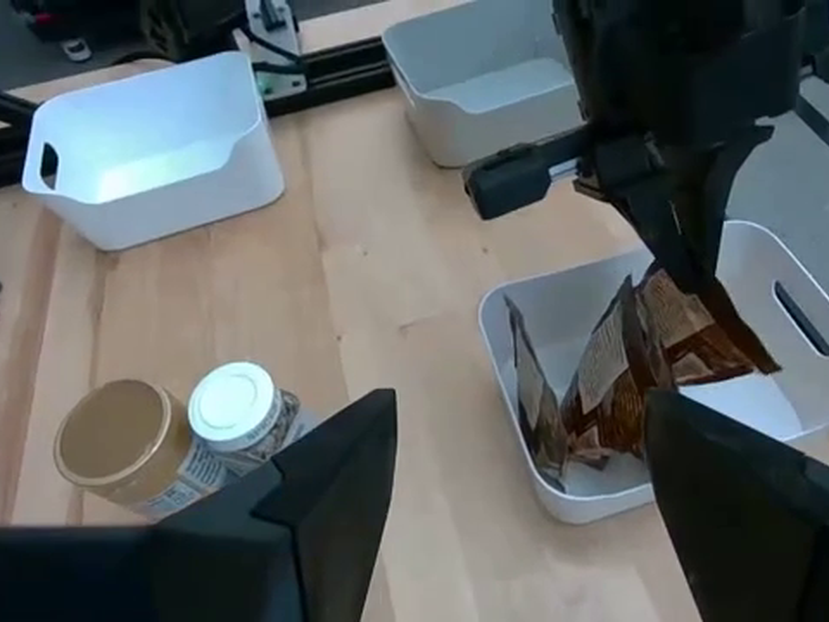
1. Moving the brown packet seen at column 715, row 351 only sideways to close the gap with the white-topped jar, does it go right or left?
left
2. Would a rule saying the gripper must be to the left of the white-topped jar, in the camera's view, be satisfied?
no
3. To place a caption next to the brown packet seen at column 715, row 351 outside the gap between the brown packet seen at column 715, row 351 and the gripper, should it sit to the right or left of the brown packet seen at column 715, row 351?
right
